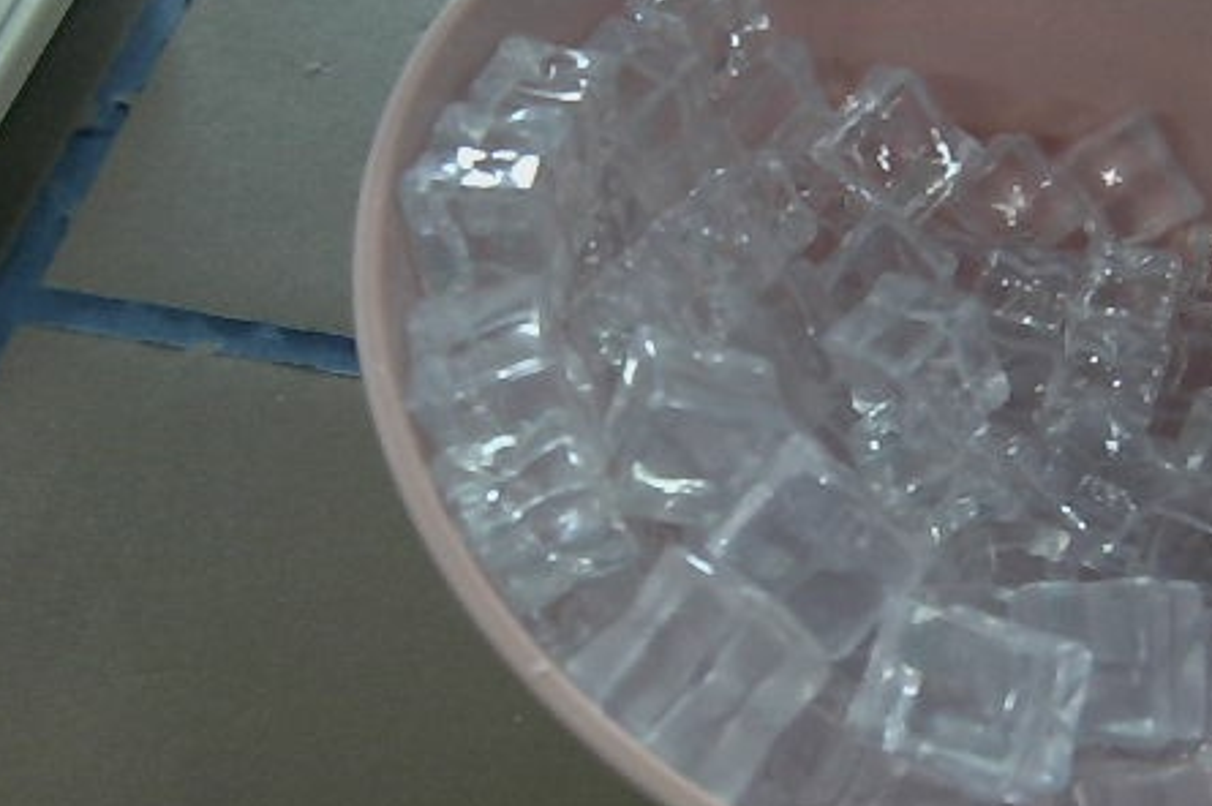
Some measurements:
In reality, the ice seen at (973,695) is 0.029 meters wide.
